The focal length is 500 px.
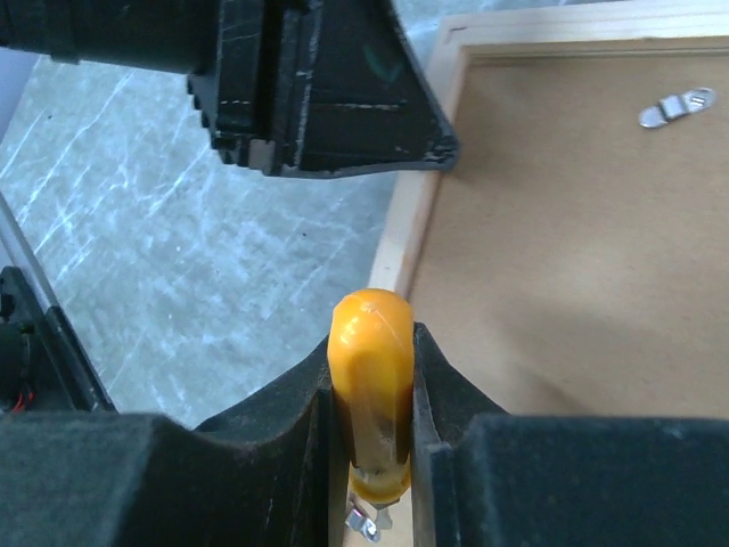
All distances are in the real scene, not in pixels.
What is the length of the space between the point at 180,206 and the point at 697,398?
1.018 ft

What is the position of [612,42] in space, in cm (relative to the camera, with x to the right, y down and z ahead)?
(9.2, -8.6, 17.5)

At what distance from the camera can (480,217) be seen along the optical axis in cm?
19.9

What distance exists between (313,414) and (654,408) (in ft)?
0.41

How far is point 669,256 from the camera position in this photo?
0.16 metres

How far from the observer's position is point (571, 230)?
0.18m

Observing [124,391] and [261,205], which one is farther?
[124,391]

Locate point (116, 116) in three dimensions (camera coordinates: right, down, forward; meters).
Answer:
(-0.200, -0.127, 0.413)

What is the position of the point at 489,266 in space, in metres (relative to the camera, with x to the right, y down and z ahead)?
(0.050, -0.003, 0.193)

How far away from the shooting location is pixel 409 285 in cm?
21.3

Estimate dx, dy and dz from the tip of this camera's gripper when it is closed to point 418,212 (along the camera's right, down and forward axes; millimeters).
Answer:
(18, -44, 62)

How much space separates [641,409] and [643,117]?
10.0 cm

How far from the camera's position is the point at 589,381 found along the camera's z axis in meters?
0.16

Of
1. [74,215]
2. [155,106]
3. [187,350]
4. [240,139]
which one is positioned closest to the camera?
[240,139]

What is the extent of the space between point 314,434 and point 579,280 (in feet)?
0.43

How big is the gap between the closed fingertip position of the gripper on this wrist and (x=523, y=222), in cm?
7.7

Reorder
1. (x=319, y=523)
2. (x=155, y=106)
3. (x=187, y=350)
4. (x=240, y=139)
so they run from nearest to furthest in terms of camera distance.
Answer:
(x=319, y=523), (x=240, y=139), (x=187, y=350), (x=155, y=106)

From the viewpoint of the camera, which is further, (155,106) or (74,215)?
(74,215)

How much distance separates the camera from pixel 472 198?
20.2 centimetres

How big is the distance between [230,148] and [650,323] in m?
0.14

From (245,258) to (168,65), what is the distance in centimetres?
15.6

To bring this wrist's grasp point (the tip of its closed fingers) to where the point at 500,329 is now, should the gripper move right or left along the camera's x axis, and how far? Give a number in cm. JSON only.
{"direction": "right", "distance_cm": 4.6}

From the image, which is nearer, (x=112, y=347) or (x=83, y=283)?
(x=112, y=347)

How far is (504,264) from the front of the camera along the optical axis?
18.9 centimetres

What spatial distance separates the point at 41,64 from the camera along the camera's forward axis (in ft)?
1.71

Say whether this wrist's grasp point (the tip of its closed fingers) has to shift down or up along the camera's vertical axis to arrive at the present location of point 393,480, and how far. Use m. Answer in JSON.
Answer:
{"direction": "down", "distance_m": 0.031}

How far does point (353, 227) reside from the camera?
25.0cm
